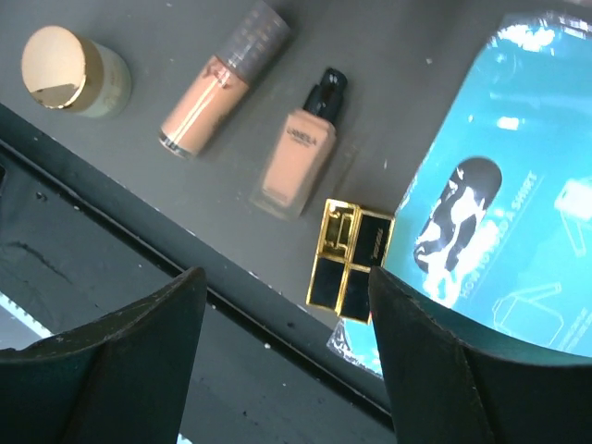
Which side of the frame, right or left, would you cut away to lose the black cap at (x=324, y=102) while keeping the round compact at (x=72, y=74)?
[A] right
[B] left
[A] right
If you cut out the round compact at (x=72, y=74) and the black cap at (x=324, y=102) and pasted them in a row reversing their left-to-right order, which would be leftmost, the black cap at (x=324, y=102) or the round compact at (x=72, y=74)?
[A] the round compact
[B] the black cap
[B] the black cap
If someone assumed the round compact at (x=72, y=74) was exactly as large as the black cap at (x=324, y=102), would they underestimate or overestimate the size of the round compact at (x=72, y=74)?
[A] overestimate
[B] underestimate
[B] underestimate
